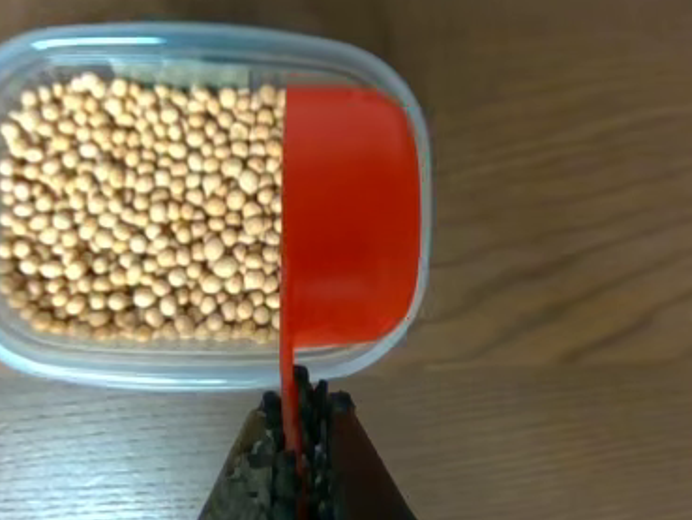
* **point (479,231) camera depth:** 29.5 cm
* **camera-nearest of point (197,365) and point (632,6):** point (197,365)
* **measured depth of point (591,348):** 31.0 cm
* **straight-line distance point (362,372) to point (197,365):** 9.9 cm
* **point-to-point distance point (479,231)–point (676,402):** 13.3 cm
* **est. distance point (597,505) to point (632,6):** 24.3 cm
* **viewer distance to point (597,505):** 31.4 cm
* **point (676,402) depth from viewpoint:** 32.1 cm
